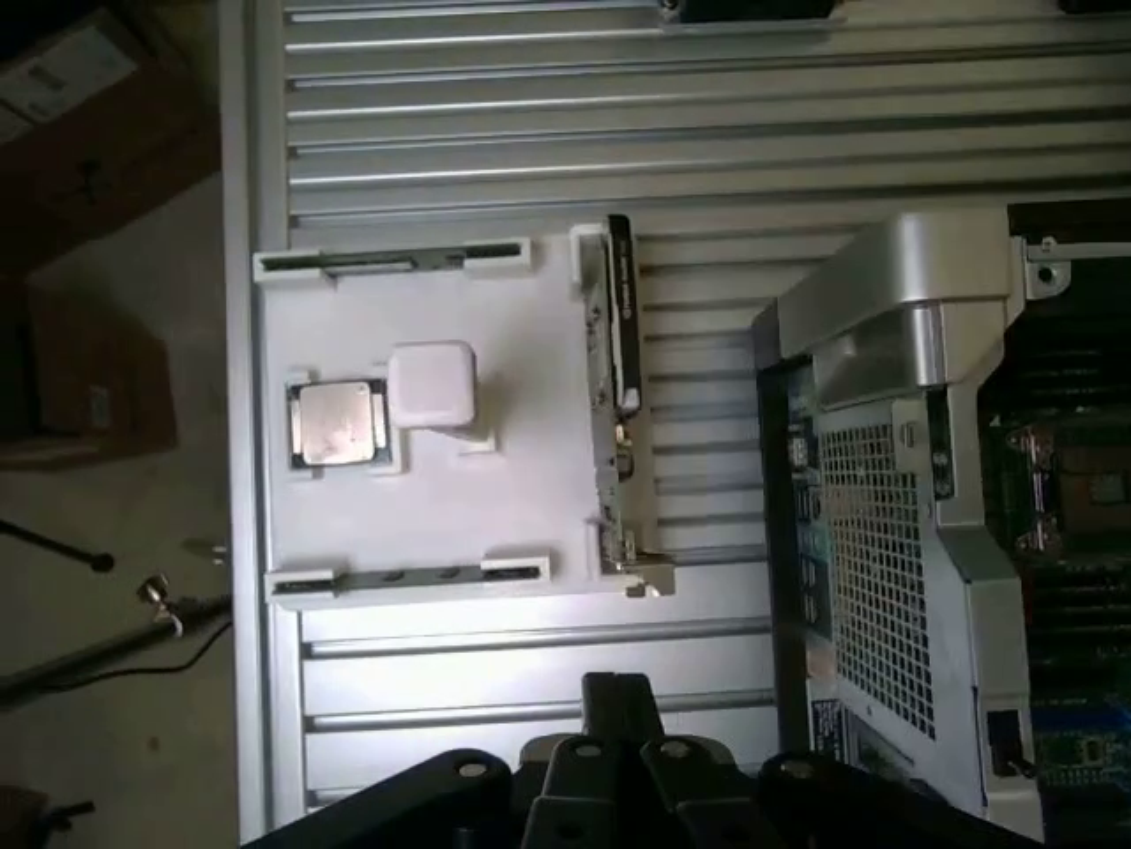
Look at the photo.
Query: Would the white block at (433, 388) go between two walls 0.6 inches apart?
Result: No
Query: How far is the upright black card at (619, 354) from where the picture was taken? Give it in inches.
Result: 12.1 inches
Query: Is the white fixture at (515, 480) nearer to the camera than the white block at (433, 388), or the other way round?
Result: The white block
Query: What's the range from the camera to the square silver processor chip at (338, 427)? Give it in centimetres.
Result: 36.6 centimetres
